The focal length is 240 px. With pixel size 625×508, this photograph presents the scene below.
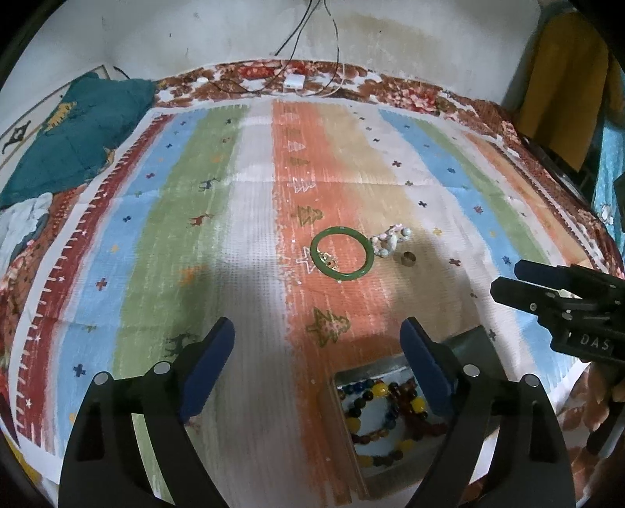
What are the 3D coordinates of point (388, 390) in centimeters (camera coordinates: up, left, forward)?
(-11.7, -6.3, 18.4)

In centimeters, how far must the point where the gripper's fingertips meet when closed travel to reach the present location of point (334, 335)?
9.7

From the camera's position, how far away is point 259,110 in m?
0.523

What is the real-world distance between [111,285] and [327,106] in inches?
25.80

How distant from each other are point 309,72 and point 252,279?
89.6 centimetres

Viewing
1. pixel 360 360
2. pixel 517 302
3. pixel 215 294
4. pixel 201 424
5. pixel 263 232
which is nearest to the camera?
pixel 517 302

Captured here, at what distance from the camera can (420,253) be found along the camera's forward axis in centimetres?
29.5

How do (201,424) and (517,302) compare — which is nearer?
(517,302)

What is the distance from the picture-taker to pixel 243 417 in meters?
0.158

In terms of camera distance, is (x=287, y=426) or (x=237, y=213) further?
(x=237, y=213)

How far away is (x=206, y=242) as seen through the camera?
265 millimetres

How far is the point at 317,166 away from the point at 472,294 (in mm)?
310

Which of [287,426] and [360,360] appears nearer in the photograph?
[287,426]

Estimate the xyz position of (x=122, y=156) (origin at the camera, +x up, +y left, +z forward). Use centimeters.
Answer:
(23.3, 44.6, 37.8)

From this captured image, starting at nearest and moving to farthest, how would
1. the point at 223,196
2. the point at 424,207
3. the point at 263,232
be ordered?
the point at 263,232 → the point at 223,196 → the point at 424,207

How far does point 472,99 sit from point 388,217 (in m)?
1.151

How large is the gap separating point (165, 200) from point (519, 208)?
74.4 centimetres

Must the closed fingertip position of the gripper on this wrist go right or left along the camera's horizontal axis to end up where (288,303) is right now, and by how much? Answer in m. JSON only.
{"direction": "left", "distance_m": 0.027}

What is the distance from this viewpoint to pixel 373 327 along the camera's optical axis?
226 mm

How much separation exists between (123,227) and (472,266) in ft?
1.656

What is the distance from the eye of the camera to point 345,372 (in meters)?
0.138

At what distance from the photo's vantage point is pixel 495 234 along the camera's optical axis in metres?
0.345

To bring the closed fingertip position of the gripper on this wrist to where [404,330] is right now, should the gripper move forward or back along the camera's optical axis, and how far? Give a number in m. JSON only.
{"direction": "back", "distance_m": 0.023}

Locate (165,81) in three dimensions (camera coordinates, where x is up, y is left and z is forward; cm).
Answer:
(70.3, 60.1, 61.4)

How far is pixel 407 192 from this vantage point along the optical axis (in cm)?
37.2

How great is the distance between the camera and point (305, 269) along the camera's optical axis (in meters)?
0.260

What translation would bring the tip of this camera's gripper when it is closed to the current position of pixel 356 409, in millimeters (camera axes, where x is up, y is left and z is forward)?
(-90, -33, 38)
